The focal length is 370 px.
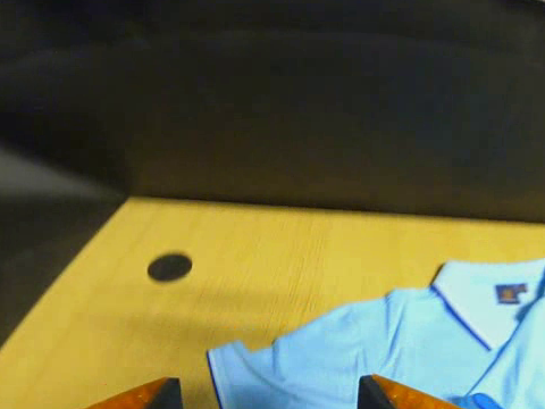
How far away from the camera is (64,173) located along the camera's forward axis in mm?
430

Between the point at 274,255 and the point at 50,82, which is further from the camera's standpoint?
the point at 274,255

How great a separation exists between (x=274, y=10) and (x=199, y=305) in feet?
1.033

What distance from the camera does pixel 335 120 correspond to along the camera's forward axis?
330 mm

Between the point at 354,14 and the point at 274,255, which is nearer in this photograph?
the point at 354,14

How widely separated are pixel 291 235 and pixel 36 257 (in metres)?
0.382

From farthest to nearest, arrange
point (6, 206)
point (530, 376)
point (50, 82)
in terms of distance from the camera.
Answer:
point (6, 206)
point (50, 82)
point (530, 376)

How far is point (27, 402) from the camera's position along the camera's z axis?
0.781ft

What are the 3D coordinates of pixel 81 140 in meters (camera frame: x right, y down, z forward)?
(-0.222, -0.088, 0.378)

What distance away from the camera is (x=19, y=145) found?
38.3 centimetres

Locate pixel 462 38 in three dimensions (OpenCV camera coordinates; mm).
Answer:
(154, -156, 238)

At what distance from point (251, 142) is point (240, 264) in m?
0.152

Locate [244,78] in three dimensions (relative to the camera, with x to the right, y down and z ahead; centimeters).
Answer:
(-2.4, -12.5, 30.1)

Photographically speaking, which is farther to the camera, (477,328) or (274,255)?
(274,255)

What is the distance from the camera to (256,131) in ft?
1.157

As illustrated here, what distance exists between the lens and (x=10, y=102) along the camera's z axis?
1.055 ft

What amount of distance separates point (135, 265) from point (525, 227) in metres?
0.513

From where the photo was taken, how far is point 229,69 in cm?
29.4

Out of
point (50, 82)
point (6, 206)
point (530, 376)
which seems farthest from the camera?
point (6, 206)

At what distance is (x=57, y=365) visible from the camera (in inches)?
11.11

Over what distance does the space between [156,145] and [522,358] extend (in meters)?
0.447

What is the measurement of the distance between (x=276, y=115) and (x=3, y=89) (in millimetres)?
307

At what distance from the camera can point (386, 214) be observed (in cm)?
45.0
